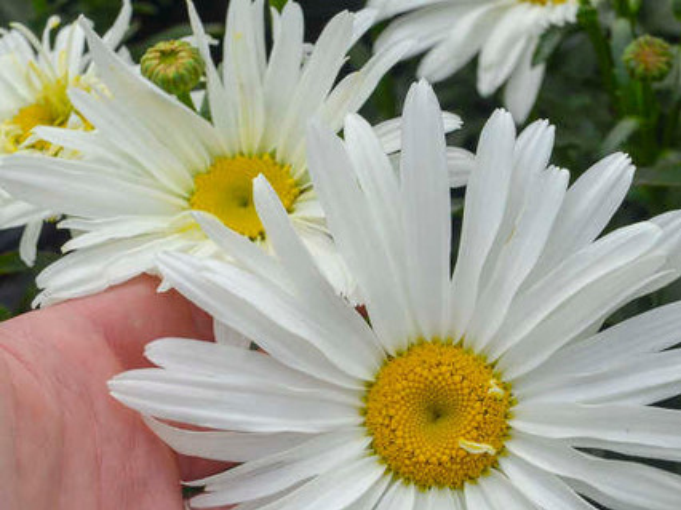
Question: Set the gripper width for the yellow flower center near (438,414): how wide is it? Round it.
Answer: ~3 cm.

Question: Give the depth of the white petal near (426,210) relative to the camera. Round it.
Answer: ~38 cm.

Question: Report the longest visible dimension of the white petal near (426,210). Round it.
Answer: ~5 cm.

Question: Determine the physical width of the white petal near (426,210). Round it.
Answer: ~1 cm.

Question: How far is the yellow flower center near (438,414) from me, looking through this camera? Round it.
Answer: ~39 cm.

